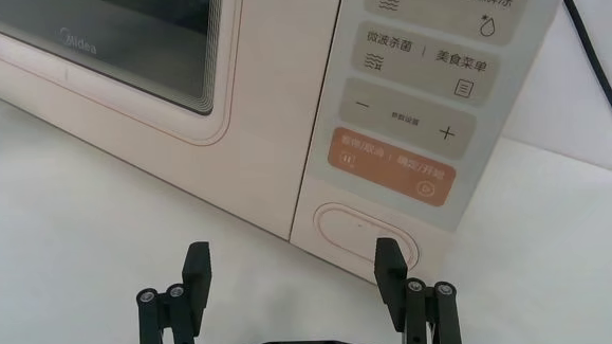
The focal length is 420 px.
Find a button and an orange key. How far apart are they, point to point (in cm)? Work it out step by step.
Button: at (363, 234), depth ≈ 22.0 cm
Orange key: at (393, 172), depth ≈ 19.7 cm
Difference in the image plane ≈ 3.7 cm
Depth difference = 22.0 - 19.7 = 2.3 cm
Straight-line distance = √(difference in the image plane² + depth difference²) = √(3.7² + 2.3²) = 4.4 cm
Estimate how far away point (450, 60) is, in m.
0.17
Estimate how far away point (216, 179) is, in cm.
25.7
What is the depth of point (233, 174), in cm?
24.8
